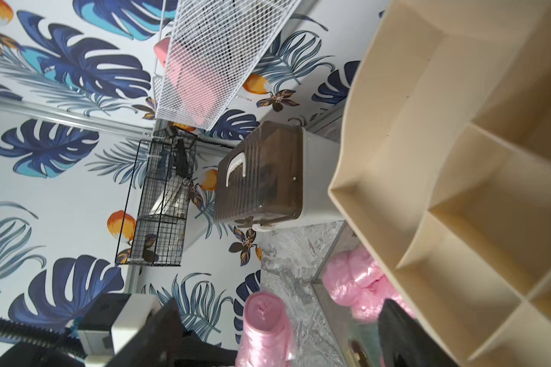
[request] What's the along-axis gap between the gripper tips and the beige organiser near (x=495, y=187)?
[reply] 6.4 cm.
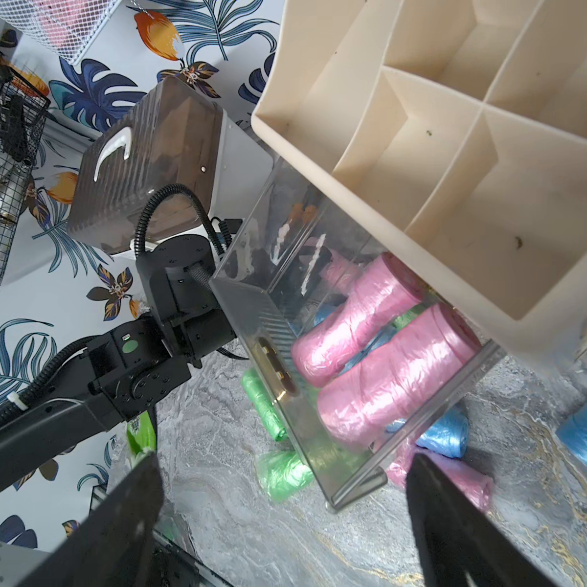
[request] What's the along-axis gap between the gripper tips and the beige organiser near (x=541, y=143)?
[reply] 5.5 cm.
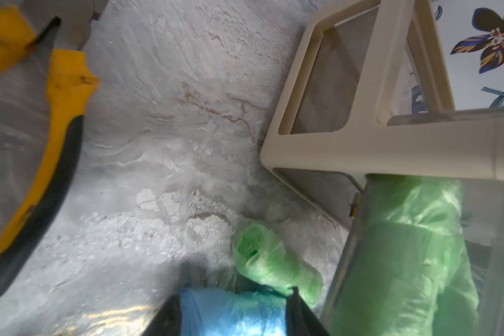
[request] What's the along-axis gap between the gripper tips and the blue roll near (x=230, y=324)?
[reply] 3.8 cm.
